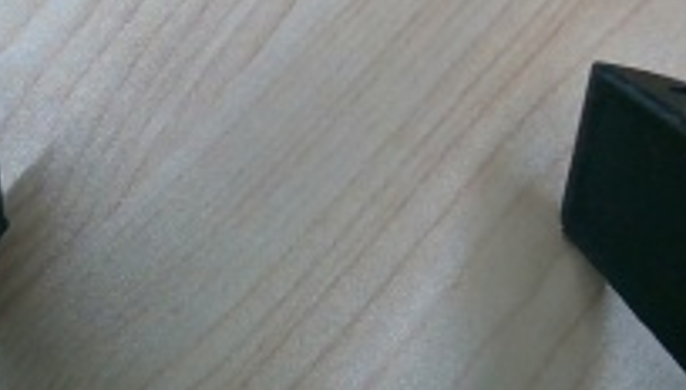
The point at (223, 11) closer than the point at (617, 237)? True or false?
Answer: False.
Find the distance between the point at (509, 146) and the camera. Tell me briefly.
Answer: Maybe 11.2 cm.
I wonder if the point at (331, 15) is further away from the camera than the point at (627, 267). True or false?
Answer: True.
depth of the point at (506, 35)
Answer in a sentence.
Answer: That's 11.8 cm.
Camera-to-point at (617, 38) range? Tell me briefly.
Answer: 12.0 cm.
